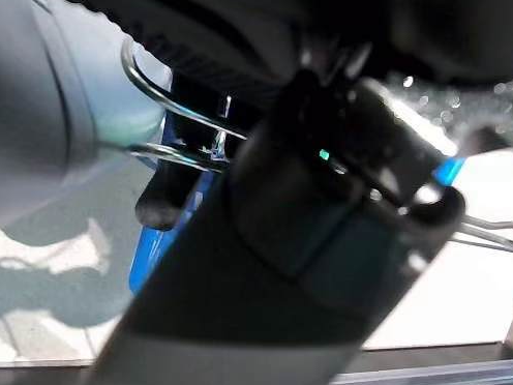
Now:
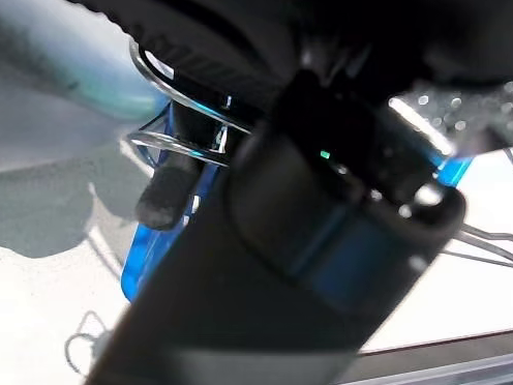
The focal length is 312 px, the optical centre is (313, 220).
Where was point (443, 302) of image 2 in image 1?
[405, 311]
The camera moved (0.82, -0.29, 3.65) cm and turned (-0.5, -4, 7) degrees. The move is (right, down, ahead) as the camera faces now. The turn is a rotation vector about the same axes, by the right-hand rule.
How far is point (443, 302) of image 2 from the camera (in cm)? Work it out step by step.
Match in image 1: (405, 311)
Lens distortion: small
Without the rotation = (405, 311) rotated by (0.5, 4, -7) degrees = (440, 297)
Disparity in y = 297 - 302 = -5 px, too small to triangulate
Depth by eye: about 71.2 cm
